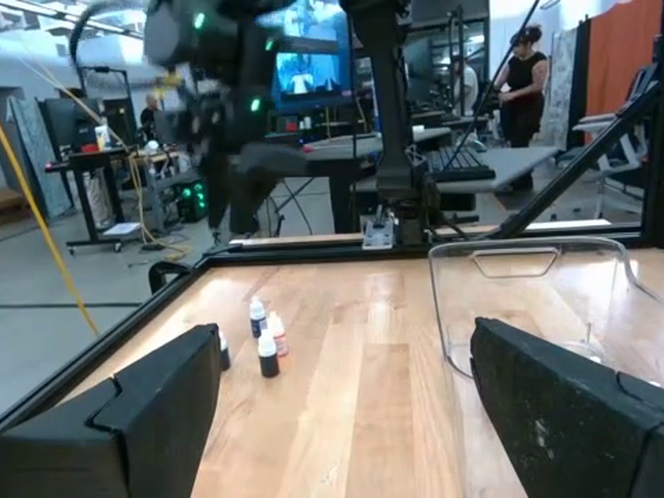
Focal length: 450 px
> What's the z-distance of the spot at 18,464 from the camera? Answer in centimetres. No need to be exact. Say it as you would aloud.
Four centimetres.
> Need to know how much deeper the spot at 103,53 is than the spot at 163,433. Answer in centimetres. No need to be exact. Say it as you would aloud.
Four hundred fifteen centimetres.
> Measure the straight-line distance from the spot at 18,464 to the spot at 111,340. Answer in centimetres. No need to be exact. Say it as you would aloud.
Fifty-five centimetres.
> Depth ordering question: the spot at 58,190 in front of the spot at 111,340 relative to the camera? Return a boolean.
False
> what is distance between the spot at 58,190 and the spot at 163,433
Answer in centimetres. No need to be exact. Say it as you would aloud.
Five hundred fifty-six centimetres.
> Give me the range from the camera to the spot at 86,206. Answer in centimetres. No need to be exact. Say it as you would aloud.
Three hundred seventy-one centimetres.
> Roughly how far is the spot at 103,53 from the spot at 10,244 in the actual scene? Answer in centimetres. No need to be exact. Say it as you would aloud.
Two hundred thirty-two centimetres.
